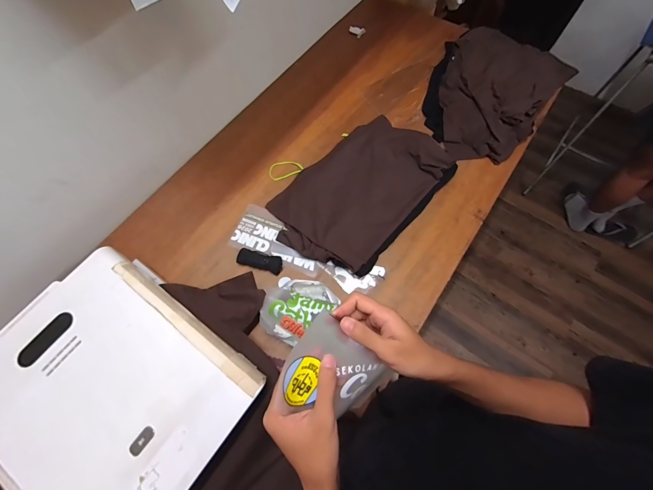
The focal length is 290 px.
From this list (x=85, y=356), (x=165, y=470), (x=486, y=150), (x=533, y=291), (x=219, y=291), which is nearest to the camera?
(x=165, y=470)

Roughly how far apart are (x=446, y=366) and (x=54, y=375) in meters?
0.730

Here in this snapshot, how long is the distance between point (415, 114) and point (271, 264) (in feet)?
2.383

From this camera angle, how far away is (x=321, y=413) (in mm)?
295

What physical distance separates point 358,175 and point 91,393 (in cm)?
85.3

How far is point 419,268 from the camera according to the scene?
835 mm

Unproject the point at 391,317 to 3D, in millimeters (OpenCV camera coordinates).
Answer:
(73, 81, 326)

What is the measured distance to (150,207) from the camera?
946mm

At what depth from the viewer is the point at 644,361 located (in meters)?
1.497

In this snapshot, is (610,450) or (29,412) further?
(29,412)

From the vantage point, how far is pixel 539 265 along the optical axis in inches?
65.47

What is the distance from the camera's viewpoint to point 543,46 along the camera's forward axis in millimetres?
2048

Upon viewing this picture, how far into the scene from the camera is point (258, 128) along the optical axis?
1.030 metres

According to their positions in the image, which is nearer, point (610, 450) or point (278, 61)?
point (610, 450)

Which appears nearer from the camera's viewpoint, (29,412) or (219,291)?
(29,412)

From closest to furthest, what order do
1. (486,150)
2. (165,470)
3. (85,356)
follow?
1. (165,470)
2. (85,356)
3. (486,150)

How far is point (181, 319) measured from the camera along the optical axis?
0.614 meters

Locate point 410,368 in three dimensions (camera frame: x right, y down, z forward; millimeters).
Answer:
(91, 134, 317)

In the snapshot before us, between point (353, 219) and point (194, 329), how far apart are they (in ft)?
1.694

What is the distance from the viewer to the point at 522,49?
1070 mm

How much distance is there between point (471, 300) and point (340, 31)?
1444 millimetres

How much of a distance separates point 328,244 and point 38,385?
2.216 feet

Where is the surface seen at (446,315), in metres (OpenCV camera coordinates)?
(0.636, 0.372, 1.547)
